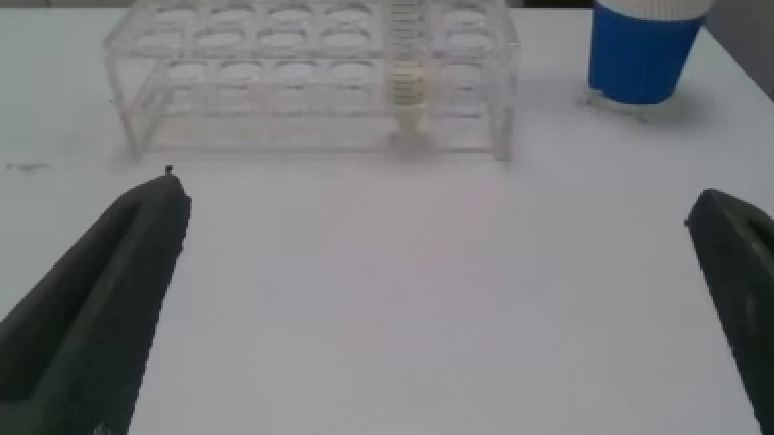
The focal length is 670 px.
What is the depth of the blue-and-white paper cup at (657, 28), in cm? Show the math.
Physical span ≈ 6.5 cm
Opposite edges: (592, 24), (698, 32)
Apparent span = sqrt((698 - 592)^2 + (32 - 24)^2) = 106 px
Distance = focal length * physical span / apparent span = 670 * 6.5 / 106 = 41.1 cm
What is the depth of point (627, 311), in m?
0.315
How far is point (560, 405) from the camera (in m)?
0.274
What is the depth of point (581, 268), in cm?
33.8
